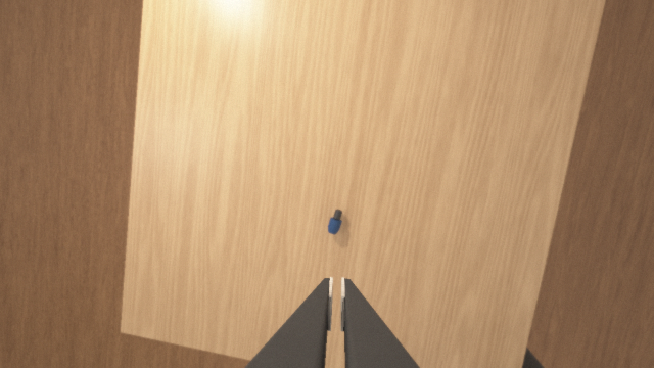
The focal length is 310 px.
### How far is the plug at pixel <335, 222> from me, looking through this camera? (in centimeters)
42.9 cm

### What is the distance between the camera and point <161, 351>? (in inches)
50.8 in

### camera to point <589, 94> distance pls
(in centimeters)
101.5 cm

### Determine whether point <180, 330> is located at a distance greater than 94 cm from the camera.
nope

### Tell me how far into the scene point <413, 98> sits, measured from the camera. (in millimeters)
418 mm

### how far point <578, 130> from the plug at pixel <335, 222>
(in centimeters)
104.7 cm

